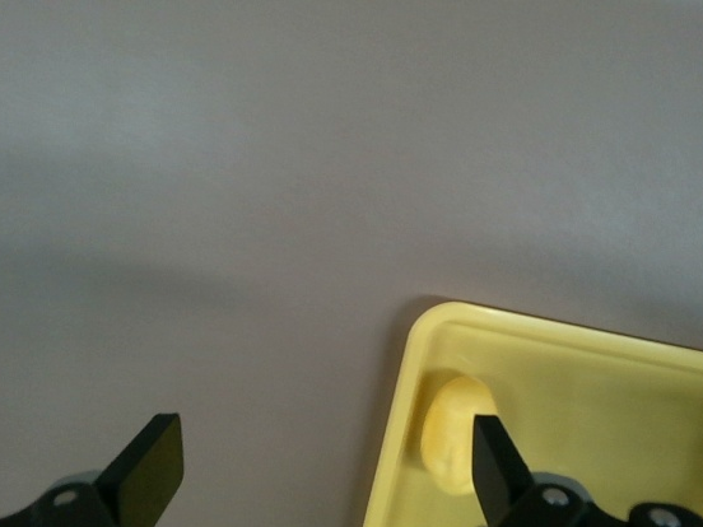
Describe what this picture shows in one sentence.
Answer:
A yellow tray holding a rounded yellow object sits on a plain grey surface, with two black gripper fingers at the bottom of the view.
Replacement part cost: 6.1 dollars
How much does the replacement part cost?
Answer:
The replacement part costs 6.1 dollars.
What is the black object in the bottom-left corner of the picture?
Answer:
A gripper finger
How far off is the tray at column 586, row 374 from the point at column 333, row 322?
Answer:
roughly 209 mm
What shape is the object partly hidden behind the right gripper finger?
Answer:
A rounded oval
